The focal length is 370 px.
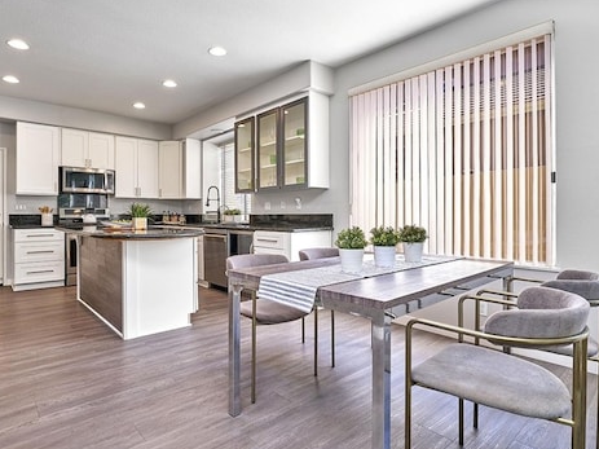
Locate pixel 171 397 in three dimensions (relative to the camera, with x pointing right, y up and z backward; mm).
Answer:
(-744, -1000, -2029)

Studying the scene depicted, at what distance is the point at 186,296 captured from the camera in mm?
3381

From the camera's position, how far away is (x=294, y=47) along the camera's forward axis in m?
3.71

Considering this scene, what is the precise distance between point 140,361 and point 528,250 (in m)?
2.99

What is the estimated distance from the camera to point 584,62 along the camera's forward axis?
107 inches

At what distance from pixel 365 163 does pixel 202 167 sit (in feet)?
11.3

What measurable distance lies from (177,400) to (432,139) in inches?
118

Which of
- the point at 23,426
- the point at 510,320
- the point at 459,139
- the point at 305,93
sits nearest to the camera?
the point at 510,320

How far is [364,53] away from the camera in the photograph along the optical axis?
393 centimetres

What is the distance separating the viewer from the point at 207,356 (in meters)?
2.65

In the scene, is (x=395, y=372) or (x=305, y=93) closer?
(x=395, y=372)

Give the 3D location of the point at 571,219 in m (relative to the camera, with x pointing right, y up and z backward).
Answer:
(1.86, 0.03, -2.78)

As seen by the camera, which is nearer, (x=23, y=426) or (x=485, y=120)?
(x=23, y=426)

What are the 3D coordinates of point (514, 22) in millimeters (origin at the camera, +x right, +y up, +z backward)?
(1614, 1541, -3012)

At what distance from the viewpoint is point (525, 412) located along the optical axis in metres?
1.21

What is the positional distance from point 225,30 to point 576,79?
273cm

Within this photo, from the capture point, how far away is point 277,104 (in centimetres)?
459

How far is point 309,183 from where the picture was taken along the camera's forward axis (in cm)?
420

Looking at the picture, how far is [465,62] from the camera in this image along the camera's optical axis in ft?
10.7

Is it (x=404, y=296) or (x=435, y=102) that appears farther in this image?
(x=435, y=102)

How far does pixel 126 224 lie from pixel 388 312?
4550 millimetres

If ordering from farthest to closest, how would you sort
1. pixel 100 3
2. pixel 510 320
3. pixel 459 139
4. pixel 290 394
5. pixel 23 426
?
1. pixel 459 139
2. pixel 100 3
3. pixel 290 394
4. pixel 23 426
5. pixel 510 320

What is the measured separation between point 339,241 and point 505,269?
1013 millimetres
